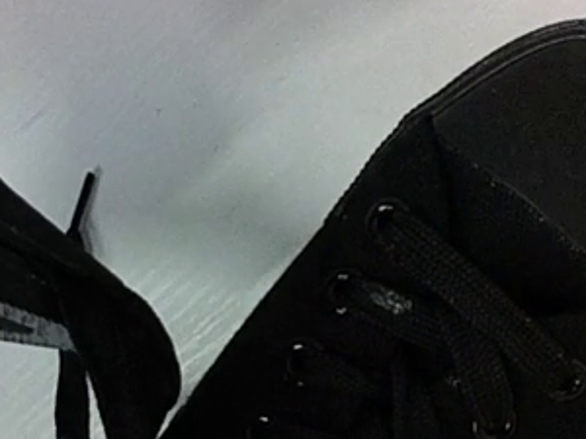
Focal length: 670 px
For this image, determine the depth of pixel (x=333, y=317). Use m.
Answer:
0.133 m
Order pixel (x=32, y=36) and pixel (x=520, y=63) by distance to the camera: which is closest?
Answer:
pixel (x=520, y=63)
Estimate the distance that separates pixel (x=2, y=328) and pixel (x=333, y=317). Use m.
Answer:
0.067 m
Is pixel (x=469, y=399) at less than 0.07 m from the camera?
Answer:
no
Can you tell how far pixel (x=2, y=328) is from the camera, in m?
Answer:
0.127 m
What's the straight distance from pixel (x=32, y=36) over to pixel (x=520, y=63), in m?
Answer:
0.177 m
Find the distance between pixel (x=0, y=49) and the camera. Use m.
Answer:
0.236 m
